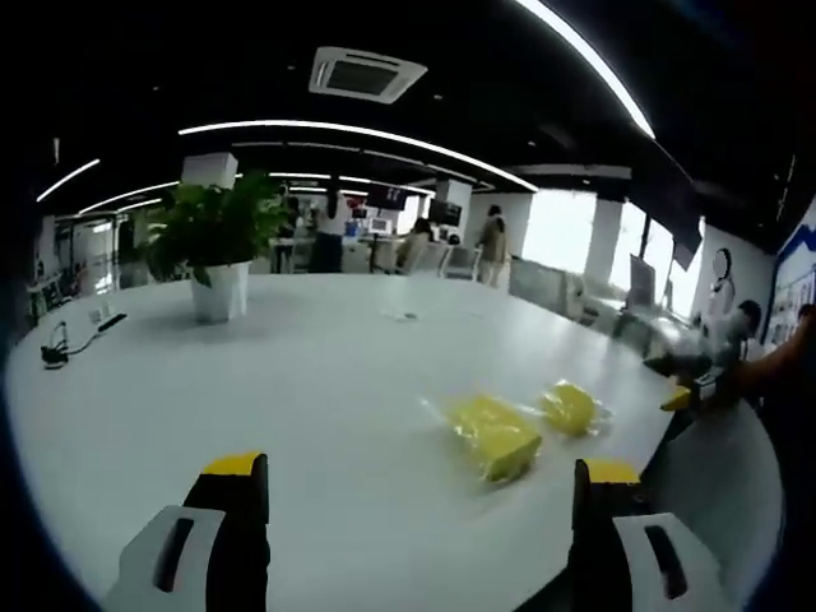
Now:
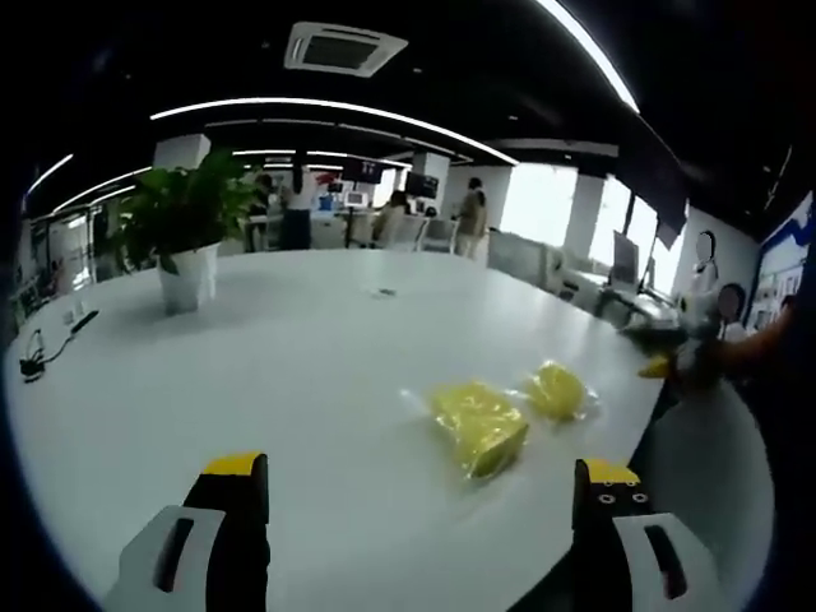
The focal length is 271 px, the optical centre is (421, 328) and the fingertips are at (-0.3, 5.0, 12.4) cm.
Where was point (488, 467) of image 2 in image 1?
[501, 474]
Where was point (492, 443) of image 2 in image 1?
[505, 450]
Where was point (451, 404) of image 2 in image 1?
[469, 415]
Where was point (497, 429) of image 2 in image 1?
[510, 438]
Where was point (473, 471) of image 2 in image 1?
[487, 476]
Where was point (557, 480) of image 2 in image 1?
[564, 487]
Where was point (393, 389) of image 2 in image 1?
[410, 403]
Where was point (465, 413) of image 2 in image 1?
[480, 422]
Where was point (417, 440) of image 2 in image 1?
[431, 449]
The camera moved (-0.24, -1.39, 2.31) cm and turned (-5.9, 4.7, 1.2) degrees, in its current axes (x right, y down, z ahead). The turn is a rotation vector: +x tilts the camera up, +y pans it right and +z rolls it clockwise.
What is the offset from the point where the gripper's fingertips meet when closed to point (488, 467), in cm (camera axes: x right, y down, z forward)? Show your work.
Match in image 1: (501, 474)
Lens distortion: too large to triangulate
Depth ≈ 22.9 cm
Right of the camera ≈ 6.4 cm
Down from the camera ≈ 13.2 cm
From the fingertips = (right, down, depth) − fingertips = (6.4, 13.2, 22.9) − (-0.3, 5.0, 12.4) = (6.7, 8.2, 10.5) cm
Between the fingers? no
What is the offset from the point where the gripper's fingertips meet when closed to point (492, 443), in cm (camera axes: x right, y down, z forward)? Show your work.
Match in image 1: (505, 450)
Lens distortion: too large to triangulate
Depth ≈ 22.5 cm
Right of the camera ≈ 6.5 cm
Down from the camera ≈ 10.4 cm
From the fingertips = (right, down, depth) − fingertips = (6.5, 10.4, 22.5) − (-0.3, 5.0, 12.4) = (6.8, 5.4, 10.1) cm
Between the fingers? no
